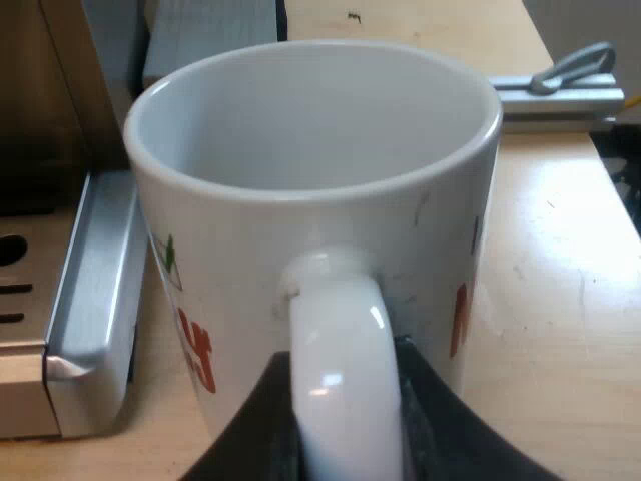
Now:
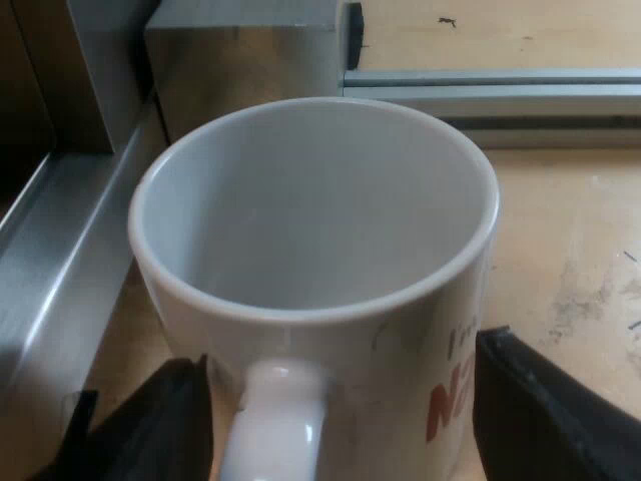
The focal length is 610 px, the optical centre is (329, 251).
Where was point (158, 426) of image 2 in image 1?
on the gripper
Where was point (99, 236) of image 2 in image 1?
[137, 230]
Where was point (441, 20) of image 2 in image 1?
[349, 16]
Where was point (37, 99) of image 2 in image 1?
[79, 135]
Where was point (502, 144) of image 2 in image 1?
hidden
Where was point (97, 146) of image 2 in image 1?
[121, 164]
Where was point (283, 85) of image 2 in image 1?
hidden
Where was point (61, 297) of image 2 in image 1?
[127, 272]
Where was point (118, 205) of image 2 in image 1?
[142, 206]
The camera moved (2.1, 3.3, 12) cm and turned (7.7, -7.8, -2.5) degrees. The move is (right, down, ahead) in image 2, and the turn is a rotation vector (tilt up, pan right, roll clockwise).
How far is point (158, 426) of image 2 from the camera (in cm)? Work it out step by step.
In image 1: it moves with the camera, so can't triangulate
Estimated depth: about 9.2 cm
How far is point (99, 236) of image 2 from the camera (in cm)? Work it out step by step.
In image 1: (137, 230)
Lens distortion: small
With the camera's turn undone = (137, 230) rotated by (-7.7, 7.8, 2.5) degrees = (224, 305)
Parallax in x = 224 - 99 = 125 px
Pixels from centre = 224 - 329 = -105 px
Depth = (focal length * move right - pixels from centre * move ahead) / parallax = (610 * 2.1 - (-105) * 12) / 125 = (1281 - (-1260)) / 125 = 2541 / 125 = 20.3 cm
